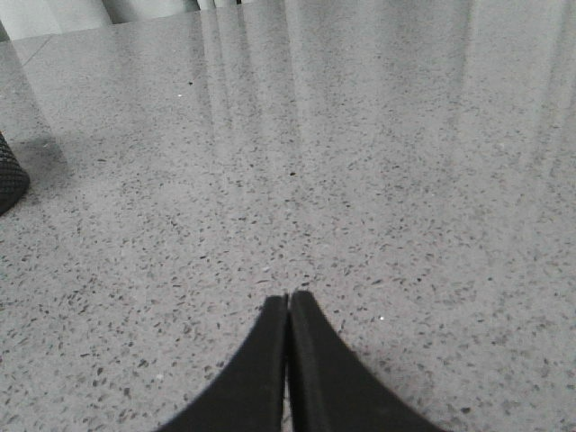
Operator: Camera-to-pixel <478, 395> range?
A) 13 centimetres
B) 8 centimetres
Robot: A
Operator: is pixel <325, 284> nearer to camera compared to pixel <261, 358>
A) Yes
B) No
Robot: B
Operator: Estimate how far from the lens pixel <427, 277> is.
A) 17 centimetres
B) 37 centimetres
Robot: A
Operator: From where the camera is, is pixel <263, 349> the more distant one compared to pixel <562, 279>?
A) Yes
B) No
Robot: B
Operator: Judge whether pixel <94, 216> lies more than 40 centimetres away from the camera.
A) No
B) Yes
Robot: A
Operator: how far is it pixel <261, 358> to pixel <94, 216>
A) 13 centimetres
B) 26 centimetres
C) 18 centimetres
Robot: C
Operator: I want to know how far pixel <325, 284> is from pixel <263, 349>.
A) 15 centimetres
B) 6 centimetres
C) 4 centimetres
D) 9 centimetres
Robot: D
